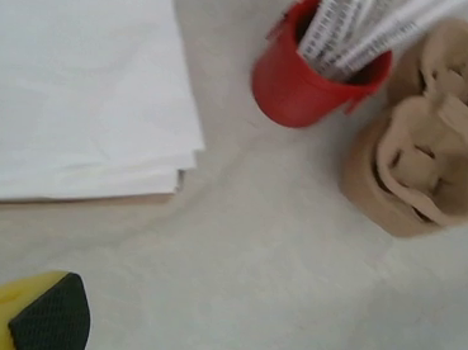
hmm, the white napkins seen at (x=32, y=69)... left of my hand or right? Left.
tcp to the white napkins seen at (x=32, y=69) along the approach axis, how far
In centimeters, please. 28.4 cm.
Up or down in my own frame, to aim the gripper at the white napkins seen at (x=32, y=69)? Down.
